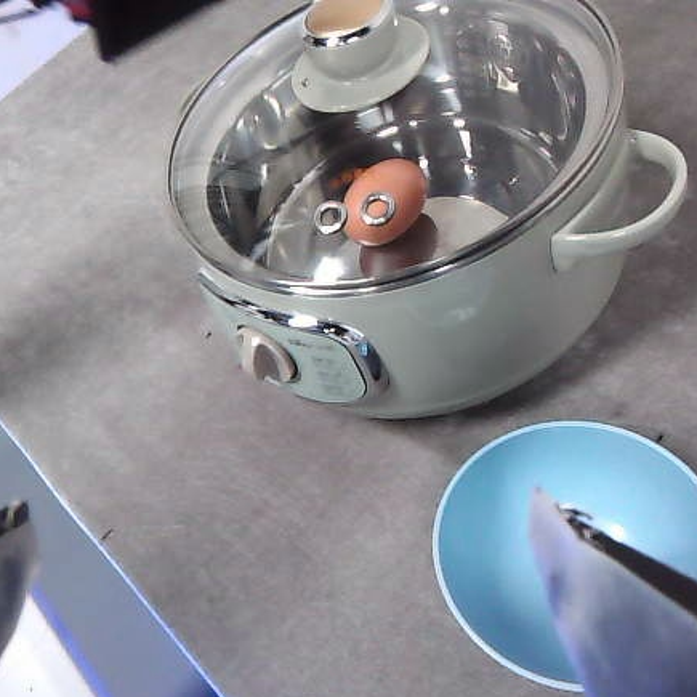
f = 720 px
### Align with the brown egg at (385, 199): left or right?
Right.

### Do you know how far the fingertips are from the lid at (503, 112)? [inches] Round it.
14 in.

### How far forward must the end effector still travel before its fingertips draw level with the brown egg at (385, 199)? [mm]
308 mm.

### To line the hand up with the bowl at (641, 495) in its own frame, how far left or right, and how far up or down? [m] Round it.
Right: 0.16 m and down: 0.10 m.

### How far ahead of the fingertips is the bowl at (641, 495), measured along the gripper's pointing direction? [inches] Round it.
7 in.

